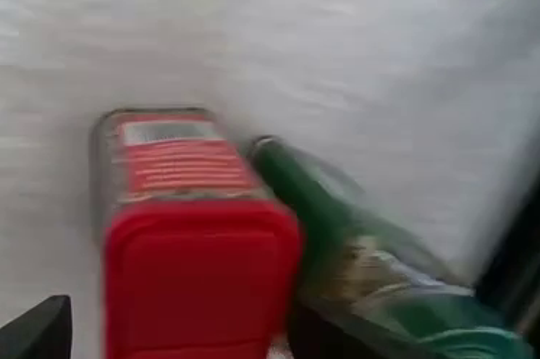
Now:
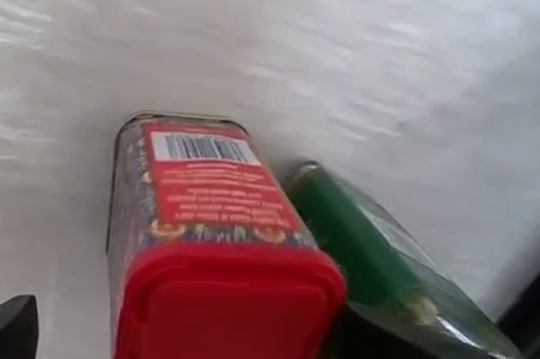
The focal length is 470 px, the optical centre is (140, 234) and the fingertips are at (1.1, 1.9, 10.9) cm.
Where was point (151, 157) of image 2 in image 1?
[123, 142]
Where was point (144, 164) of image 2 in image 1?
[116, 149]
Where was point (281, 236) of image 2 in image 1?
[238, 193]
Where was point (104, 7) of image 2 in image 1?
[68, 19]
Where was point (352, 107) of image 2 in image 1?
[304, 86]
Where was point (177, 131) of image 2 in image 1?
[147, 120]
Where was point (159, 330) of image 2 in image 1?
[137, 285]
